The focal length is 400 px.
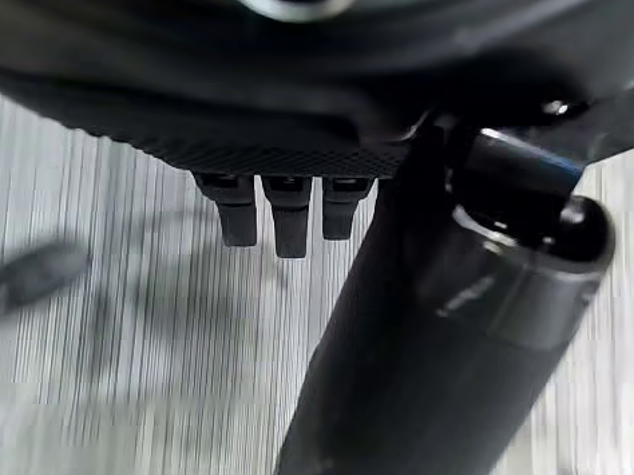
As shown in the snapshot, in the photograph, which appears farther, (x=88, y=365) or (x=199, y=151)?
(x=88, y=365)

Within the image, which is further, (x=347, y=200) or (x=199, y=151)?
(x=347, y=200)

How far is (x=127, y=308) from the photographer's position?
1.868 feet

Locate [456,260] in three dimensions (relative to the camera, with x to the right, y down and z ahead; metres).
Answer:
(0.020, 0.003, 0.057)

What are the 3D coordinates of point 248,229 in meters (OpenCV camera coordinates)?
(-0.042, -0.004, 0.242)

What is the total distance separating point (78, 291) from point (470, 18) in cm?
62.3

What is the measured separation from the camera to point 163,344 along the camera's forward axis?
1.884 feet

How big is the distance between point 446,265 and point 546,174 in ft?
0.062

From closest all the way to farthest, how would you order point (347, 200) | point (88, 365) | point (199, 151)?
point (199, 151), point (347, 200), point (88, 365)

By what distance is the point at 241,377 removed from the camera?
587 mm

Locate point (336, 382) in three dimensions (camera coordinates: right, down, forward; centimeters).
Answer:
(0.3, 2.7, 7.4)

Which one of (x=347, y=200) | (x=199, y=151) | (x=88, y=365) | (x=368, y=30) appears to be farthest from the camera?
(x=88, y=365)

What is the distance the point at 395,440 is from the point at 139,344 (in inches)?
22.70

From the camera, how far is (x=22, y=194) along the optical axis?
55.4cm

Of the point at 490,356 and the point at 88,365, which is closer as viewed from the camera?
the point at 490,356

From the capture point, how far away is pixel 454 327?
0.059m

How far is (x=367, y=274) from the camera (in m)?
0.069

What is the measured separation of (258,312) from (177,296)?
0.387 feet

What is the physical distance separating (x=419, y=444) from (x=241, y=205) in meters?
0.129

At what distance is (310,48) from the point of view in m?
0.052

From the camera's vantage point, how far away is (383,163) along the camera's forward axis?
76mm

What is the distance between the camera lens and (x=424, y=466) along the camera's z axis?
69 millimetres
